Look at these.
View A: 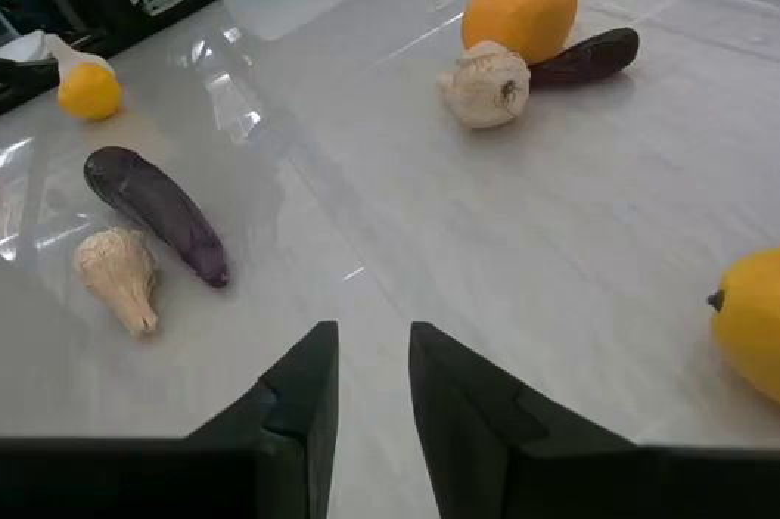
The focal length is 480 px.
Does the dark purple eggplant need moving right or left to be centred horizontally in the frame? Right.
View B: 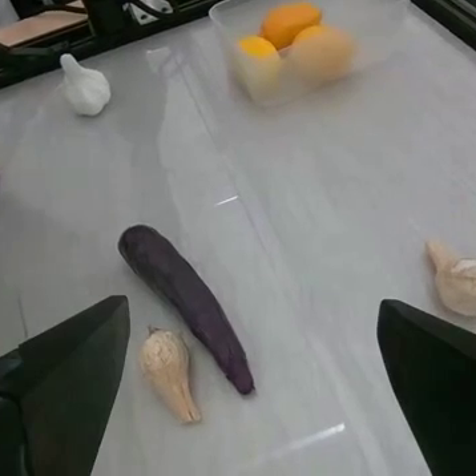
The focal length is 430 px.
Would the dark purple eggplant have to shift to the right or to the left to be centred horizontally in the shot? Right.
